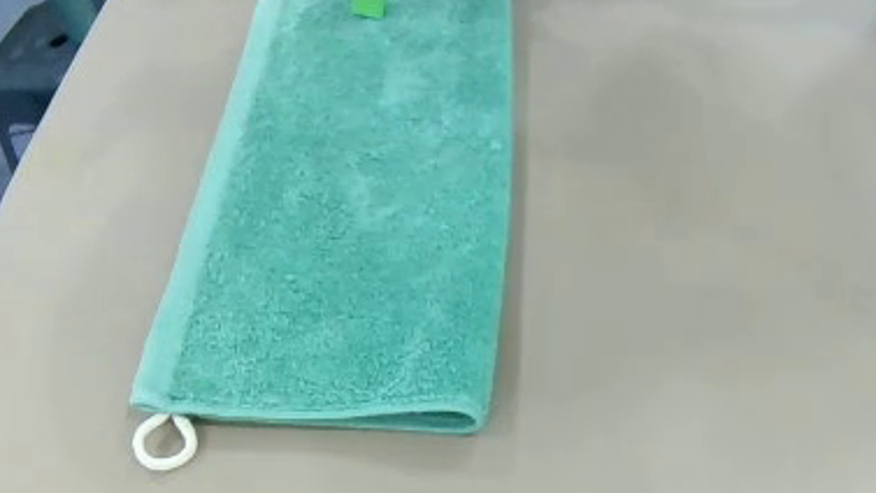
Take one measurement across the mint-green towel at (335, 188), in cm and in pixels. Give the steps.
Actual span ≈ 17.4 cm
Edges: (203, 177), (506, 204)
Span in the image = sqrt((506 - 203)^2 + (204 - 177)^2) = 304 px
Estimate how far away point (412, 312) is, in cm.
41.4
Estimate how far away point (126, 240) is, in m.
0.46
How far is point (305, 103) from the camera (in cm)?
49.6
